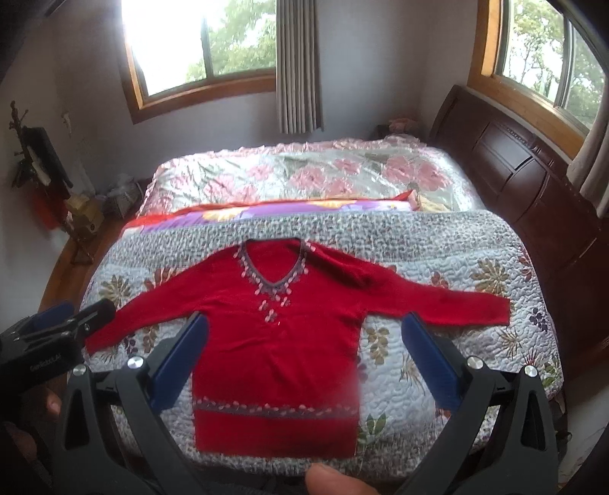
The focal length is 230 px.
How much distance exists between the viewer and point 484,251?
492 mm

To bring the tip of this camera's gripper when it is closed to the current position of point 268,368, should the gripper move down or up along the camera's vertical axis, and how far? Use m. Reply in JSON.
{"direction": "down", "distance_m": 0.210}

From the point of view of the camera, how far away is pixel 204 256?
606 mm

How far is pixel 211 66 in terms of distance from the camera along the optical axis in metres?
1.343

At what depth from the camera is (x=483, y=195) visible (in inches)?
35.20

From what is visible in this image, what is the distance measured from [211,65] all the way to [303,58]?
77.1 cm

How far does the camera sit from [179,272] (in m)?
0.587

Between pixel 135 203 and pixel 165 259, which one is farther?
pixel 135 203

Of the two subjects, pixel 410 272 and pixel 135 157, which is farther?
pixel 135 157

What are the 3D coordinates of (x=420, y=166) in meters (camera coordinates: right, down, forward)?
(0.602, -0.443, 1.082)

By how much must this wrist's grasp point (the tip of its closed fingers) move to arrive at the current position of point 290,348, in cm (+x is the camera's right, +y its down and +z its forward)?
(-3.7, 17.2, 33.3)

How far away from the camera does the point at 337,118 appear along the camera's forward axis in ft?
5.545

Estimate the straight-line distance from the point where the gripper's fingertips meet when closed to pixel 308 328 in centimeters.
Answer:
38.4

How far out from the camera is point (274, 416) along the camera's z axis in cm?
36.7

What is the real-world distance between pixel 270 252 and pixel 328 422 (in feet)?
1.417

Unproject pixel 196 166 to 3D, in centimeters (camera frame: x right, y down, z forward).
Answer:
(-70.8, -53.2, 130.6)

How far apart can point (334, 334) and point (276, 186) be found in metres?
0.886

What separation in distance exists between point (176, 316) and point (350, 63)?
6.195ft

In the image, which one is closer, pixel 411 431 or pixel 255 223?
pixel 411 431

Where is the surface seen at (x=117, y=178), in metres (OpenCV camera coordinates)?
(-1.958, -0.739, 1.722)

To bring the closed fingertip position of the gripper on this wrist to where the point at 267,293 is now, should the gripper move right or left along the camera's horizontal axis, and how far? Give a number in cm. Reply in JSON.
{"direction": "left", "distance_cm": 9.5}

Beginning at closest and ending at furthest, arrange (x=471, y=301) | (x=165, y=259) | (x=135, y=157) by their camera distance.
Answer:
(x=471, y=301) < (x=165, y=259) < (x=135, y=157)

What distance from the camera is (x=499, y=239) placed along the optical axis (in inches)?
19.36

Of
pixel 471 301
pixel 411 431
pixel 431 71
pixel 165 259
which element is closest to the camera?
pixel 411 431

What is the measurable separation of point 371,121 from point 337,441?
2071 millimetres

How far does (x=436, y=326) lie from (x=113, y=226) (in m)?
2.582

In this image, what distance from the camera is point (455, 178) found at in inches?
37.92
